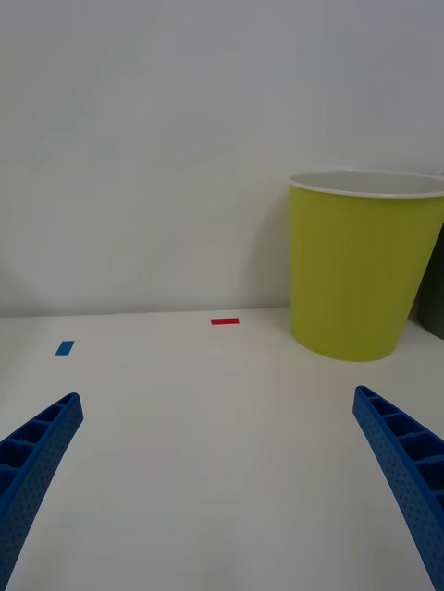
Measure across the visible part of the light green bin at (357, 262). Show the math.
Actual size ~ 28.3 cm
Opposite edges: (366, 171), (366, 361)
Size in the image = 361 - 171 = 190 px
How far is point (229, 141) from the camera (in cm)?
52.5
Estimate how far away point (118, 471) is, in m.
0.34
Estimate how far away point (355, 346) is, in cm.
48.5
